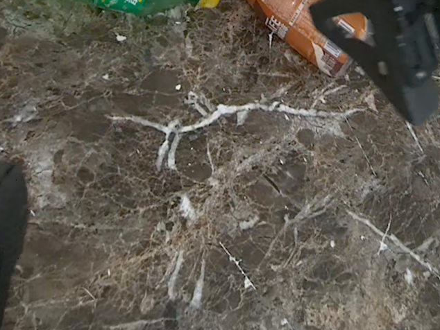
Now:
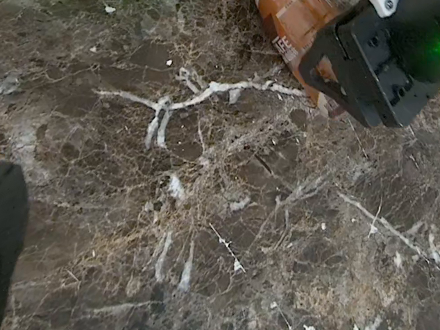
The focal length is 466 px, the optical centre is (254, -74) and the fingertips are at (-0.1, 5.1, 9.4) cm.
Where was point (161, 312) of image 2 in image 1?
[174, 329]
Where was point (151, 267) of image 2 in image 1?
[164, 285]
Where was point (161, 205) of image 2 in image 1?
[172, 225]
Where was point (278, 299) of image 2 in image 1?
[289, 316]
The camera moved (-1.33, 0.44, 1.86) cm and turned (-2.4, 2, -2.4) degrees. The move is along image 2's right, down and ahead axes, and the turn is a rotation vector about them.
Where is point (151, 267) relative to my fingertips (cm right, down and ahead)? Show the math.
Same point in image 1: (164, 285)
Lens distortion: small
With the camera's turn undone = (164, 285) rotated by (2.4, -2, 2.4) degrees = (136, 253)
Parallax in x = 136 - 151 = -15 px
Pixels from centre = 136 - 254 = -118 px
Depth = (focal length * move right - pixels from centre * move ahead) / parallax = (466 * (-1.33) - (-118) * 1.86) / (-15) = (-619.78 - (-219.48)) / (-15) = -400.3 / (-15) = 26.7 cm
Right of the camera ~ -5.9 cm
Down from the camera ~ 18.3 cm
From the fingertips = (right, down, depth) - fingertips = (-5.9, 18.3, 26.7) - (-0.1, 5.1, 9.4) = (-5.8, 13.2, 17.3) cm
Would the fingertips close on that exact spot? no
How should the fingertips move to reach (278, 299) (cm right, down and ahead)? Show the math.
Same point in image 1: (289, 316)
Lens distortion: small
With the camera's turn undone = (289, 316) rotated by (2.4, -2, 2.4) degrees = (256, 284)
Parallax in x = 256 - 278 = -22 px
Pixels from centre = 256 - 254 = 2 px
Depth = (focal length * move right - pixels from centre * move ahead) / parallax = (466 * (-1.33) - 2 * 1.86) / (-22) = (-619.78 - 3.72) / (-22) = -623.5 / (-22) = 28.3 cm
Right of the camera ~ 1.5 cm
Down from the camera ~ 21.2 cm
From the fingertips = (right, down, depth) - fingertips = (1.5, 21.2, 28.3) - (-0.1, 5.1, 9.4) = (1.6, 16.1, 18.9) cm
Would the fingertips close on that exact spot? no
